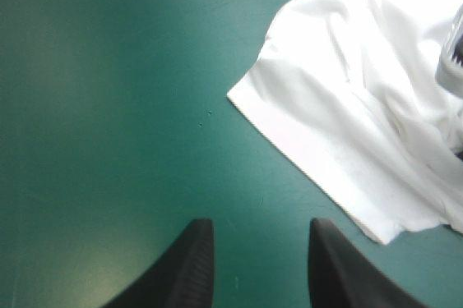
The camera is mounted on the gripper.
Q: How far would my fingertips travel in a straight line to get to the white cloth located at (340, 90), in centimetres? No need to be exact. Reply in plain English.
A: Around 27cm to the white cloth.
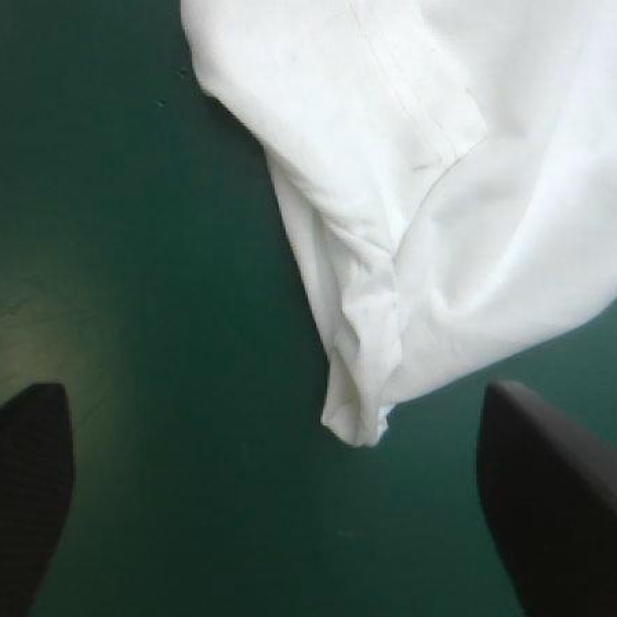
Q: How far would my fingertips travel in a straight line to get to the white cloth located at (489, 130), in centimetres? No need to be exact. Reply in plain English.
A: Around 18cm to the white cloth.
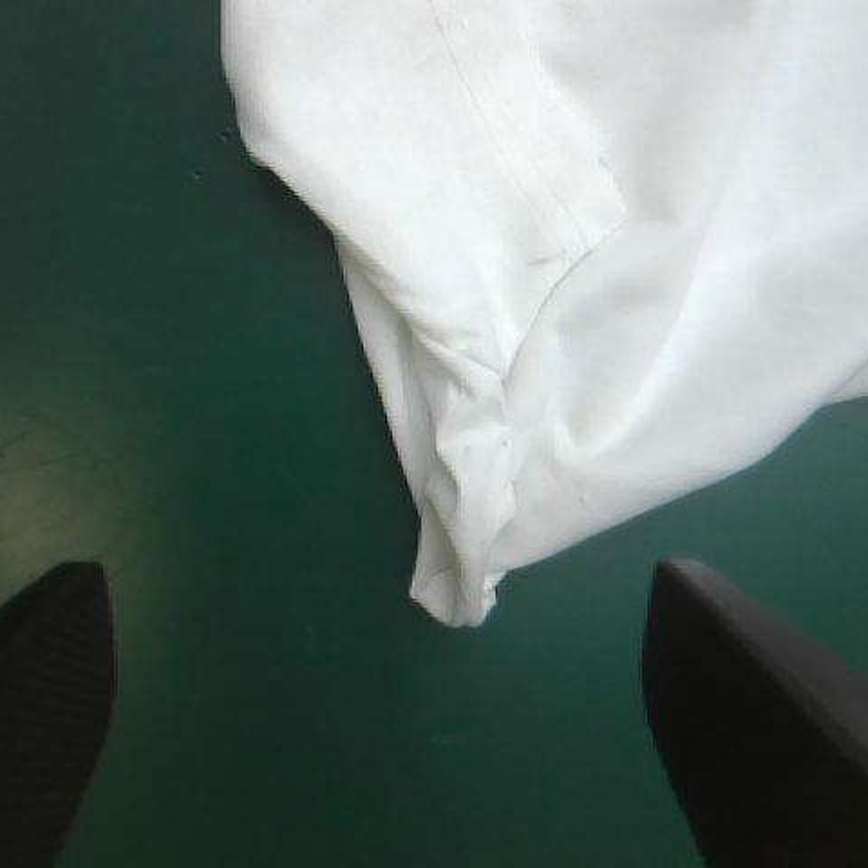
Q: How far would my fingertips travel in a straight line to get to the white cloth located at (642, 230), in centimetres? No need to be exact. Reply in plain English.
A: Around 17cm to the white cloth.
